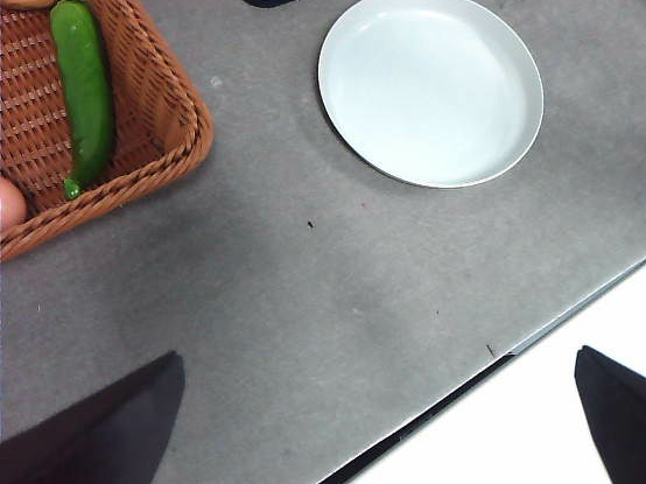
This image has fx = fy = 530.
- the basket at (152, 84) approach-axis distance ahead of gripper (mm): 257
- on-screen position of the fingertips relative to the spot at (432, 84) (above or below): below
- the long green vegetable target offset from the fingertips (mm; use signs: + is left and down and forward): 197, -41, 263
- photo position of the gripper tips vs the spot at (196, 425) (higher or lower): higher
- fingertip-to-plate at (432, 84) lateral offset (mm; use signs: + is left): -41
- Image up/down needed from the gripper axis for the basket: up
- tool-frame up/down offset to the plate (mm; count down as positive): -35
